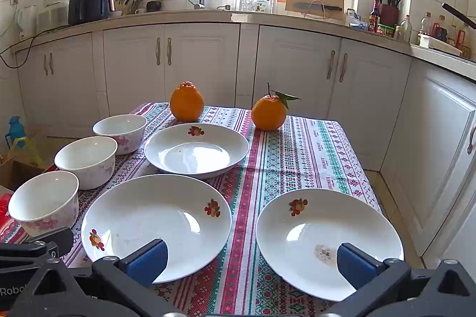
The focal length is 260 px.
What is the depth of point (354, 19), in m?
1.289
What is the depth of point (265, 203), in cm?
38.3
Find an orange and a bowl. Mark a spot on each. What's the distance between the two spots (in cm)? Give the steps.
Orange: pixel (186, 102), depth ~ 56.6 cm
Bowl: pixel (90, 157), depth ~ 39.0 cm
Offset in the image plane ~ 19.1 cm
Depth offset = 56.6 - 39.0 = 17.6 cm
Straight-line distance = sqrt(offset in the image plane**2 + depth offset**2) = sqrt(19.1**2 + 17.6**2) = 26.0 cm
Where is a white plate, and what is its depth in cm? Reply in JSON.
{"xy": [174, 208], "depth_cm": 34.2}
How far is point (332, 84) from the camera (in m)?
1.157
